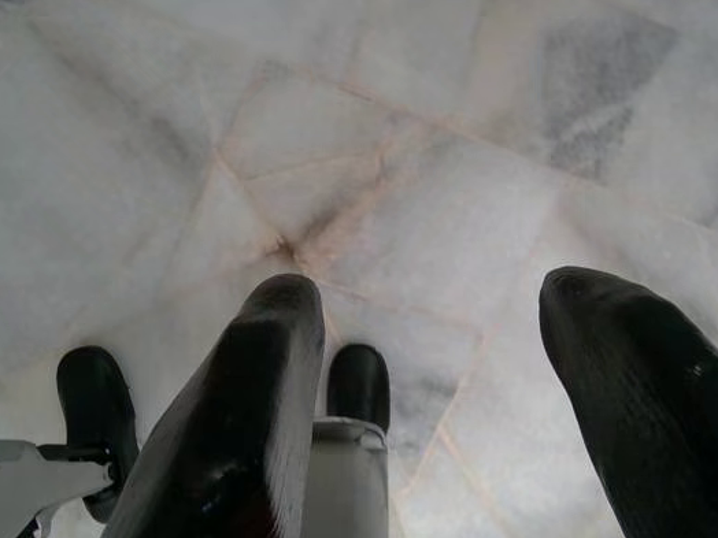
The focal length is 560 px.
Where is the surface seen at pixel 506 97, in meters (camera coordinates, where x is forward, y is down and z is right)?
(0.694, -0.220, 0.190)

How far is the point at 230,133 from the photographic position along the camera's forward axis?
2.253 feet

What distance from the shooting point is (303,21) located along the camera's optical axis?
2.299 ft

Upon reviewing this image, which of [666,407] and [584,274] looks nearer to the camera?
[666,407]

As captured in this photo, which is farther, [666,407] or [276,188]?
[276,188]

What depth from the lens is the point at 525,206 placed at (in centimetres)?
68.1

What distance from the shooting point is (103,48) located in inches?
27.42

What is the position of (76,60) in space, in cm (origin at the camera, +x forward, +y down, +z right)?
(69.5, -26.3, -35.7)

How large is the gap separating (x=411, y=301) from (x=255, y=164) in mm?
256

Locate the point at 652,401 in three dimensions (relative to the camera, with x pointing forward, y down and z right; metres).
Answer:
(0.063, 0.016, 0.034)

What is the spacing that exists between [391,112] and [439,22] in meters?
0.139

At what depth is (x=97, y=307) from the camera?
0.668m

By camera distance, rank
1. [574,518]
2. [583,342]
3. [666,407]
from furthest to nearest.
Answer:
1. [574,518]
2. [583,342]
3. [666,407]

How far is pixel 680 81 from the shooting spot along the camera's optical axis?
2.314ft

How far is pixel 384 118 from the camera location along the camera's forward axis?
2.261 ft

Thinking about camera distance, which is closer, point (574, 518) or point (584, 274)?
point (584, 274)

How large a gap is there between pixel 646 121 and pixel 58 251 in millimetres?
756

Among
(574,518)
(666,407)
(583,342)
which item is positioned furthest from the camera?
(574,518)

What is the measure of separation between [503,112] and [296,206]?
28.9 centimetres

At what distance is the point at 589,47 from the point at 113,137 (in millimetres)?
623

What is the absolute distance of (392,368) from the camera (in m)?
0.659

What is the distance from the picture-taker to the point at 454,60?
0.698 metres

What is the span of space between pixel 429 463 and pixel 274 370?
0.630 meters
